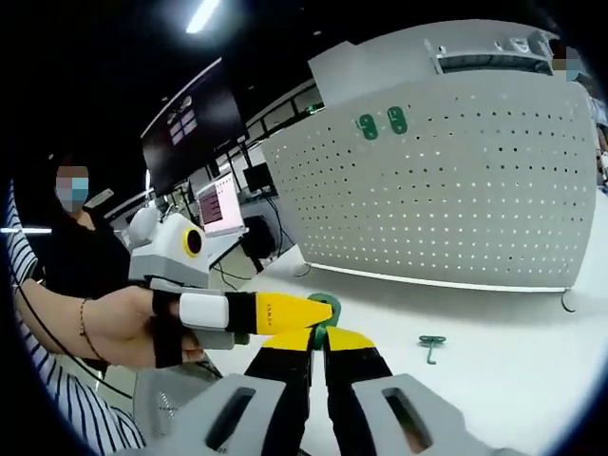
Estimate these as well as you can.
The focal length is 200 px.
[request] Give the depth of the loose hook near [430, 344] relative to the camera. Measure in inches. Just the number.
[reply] 9.3
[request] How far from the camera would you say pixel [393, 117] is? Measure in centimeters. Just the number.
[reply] 25.5
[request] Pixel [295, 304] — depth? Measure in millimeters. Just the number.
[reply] 114
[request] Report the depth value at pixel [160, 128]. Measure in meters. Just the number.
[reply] 0.587
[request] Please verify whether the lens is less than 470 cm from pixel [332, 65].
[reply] yes
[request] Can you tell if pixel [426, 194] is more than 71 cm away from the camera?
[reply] no
